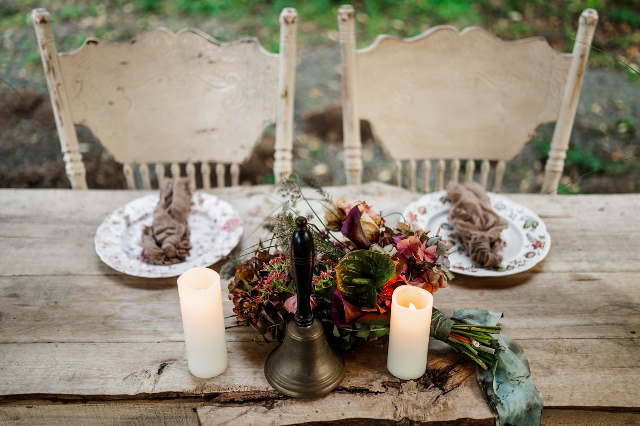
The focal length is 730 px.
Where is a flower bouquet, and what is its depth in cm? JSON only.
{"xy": [350, 276], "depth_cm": 97.9}
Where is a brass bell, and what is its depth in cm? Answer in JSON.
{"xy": [304, 334], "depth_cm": 98.0}
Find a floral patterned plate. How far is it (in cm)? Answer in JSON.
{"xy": [139, 215], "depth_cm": 136.6}
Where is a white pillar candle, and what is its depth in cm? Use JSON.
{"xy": [203, 322], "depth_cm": 98.8}
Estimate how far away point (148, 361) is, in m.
1.053
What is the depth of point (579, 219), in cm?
138.6
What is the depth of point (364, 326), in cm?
102.1
